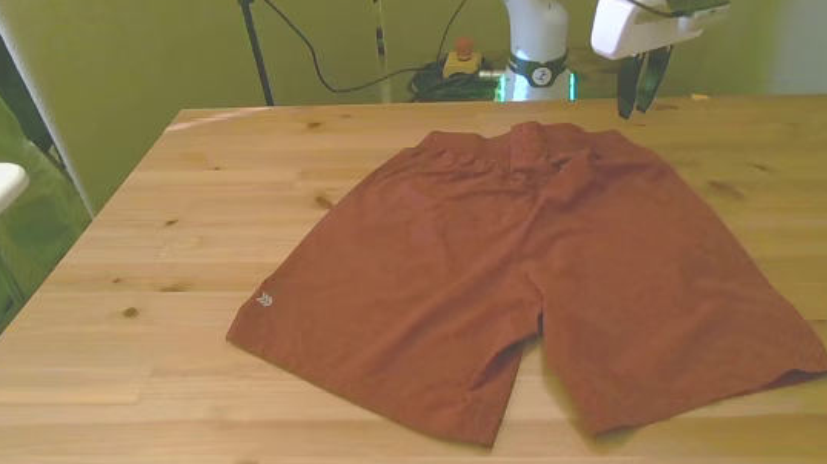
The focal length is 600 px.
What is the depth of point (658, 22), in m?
0.716
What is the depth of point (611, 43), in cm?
68.2
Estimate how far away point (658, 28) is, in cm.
72.1
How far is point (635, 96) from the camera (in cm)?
76.9
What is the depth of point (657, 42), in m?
0.732
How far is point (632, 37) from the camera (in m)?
0.695
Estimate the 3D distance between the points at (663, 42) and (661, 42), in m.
0.004
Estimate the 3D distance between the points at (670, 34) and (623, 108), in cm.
10.9
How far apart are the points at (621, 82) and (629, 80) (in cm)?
1.3
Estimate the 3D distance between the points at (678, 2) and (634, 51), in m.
0.075
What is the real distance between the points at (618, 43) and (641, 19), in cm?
4.7
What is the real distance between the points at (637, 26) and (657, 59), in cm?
9.5
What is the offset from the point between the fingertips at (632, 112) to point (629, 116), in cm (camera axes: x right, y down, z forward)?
-1.0, 0.5, -2.0
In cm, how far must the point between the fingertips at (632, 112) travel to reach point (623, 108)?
2.5
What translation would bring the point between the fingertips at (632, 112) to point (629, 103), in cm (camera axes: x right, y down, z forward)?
-1.3, -1.0, -2.9
